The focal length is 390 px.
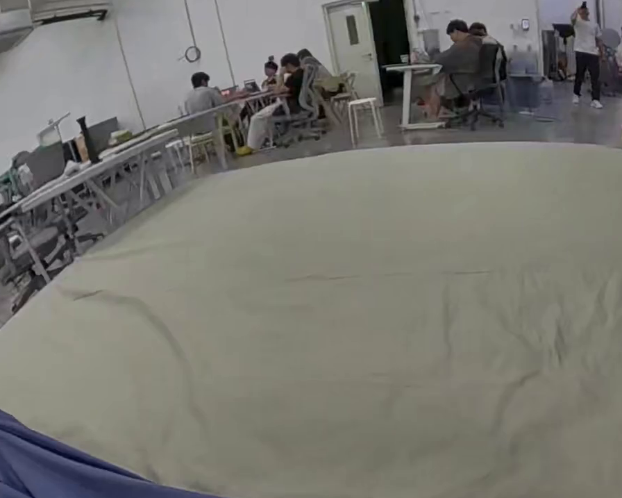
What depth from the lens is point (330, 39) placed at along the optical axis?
6.586 meters

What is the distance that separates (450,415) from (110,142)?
9.310 feet

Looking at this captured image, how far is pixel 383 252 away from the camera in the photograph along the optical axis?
0.647 metres

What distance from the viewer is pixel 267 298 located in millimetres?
606

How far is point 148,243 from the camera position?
3.518ft

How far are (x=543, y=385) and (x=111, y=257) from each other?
1112mm

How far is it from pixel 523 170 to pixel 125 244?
1.140 meters

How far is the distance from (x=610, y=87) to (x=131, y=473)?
7846mm

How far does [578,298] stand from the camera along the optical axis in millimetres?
421

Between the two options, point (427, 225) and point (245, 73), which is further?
point (245, 73)

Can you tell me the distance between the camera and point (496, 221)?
2.197 feet

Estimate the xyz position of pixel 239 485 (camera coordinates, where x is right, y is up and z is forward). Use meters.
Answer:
(-0.074, -0.208, 0.313)

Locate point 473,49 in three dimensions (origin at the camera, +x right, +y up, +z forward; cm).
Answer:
(151.3, 215.0, 359.7)

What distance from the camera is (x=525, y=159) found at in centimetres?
101.8

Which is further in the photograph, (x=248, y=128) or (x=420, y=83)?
(x=248, y=128)

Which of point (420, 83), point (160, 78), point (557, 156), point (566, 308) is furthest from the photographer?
point (160, 78)

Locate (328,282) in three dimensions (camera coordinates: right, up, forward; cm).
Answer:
(2.7, -5.0, 60.1)

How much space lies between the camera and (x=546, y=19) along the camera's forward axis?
5272 millimetres

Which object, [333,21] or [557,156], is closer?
[557,156]

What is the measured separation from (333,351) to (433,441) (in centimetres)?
17.6

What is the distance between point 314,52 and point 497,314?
730.5cm

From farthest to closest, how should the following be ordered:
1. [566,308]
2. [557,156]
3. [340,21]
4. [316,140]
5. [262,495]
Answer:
[340,21]
[316,140]
[557,156]
[566,308]
[262,495]

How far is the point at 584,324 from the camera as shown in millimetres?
375
